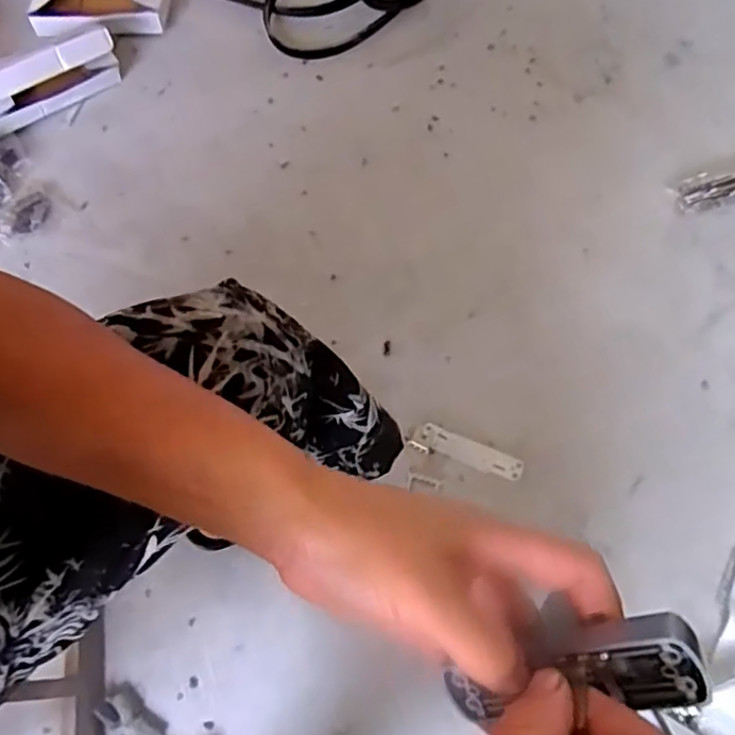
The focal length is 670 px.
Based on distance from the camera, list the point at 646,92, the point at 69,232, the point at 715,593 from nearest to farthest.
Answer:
the point at 715,593
the point at 69,232
the point at 646,92

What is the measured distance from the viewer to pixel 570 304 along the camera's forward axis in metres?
0.952

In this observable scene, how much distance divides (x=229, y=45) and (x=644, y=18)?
0.687 meters

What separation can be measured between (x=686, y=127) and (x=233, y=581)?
931 mm

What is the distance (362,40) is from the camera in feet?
3.714

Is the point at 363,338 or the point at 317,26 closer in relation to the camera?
the point at 363,338

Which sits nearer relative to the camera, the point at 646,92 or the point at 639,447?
the point at 639,447

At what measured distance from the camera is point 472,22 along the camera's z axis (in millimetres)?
1147

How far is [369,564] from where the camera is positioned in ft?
0.811

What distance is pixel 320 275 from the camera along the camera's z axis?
93.7 cm

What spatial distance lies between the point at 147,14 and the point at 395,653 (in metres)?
1.030

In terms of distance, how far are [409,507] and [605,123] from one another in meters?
0.991

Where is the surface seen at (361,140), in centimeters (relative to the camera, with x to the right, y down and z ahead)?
(-1.7, -34.6, 103.8)

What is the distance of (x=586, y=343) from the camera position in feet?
3.047

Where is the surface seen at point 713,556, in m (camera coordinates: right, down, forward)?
(0.395, 0.221, 0.821)

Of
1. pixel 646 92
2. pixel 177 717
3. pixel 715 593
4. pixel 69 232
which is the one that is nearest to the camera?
pixel 177 717

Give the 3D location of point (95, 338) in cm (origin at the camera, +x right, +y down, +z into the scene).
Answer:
(-12.2, -1.3, 28.5)

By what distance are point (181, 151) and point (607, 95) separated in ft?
2.216

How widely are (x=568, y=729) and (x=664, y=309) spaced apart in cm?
81.7

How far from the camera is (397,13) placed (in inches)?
45.22

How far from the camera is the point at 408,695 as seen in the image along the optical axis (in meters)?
0.746

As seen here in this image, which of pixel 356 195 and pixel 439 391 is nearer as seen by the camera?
pixel 439 391

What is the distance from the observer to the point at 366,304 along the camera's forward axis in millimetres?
927
